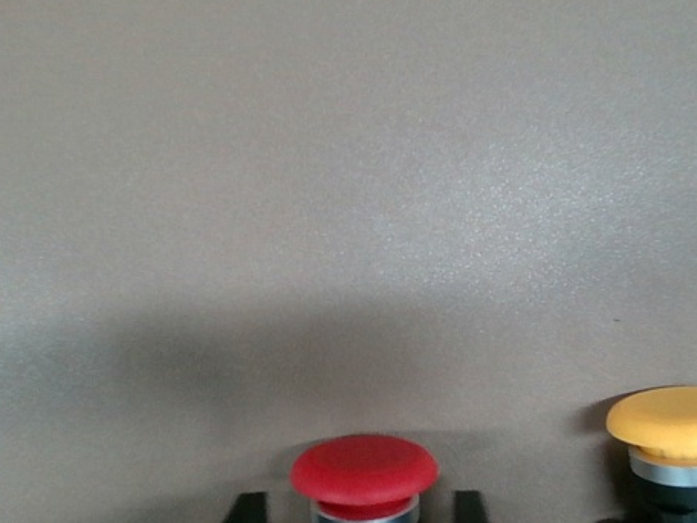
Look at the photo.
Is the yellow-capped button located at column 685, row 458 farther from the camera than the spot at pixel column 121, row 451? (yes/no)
No.
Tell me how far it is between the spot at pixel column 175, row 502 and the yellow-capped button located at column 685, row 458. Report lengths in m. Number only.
0.14
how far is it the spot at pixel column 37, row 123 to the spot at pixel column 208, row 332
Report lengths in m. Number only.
0.08
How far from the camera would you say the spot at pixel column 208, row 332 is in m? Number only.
0.18
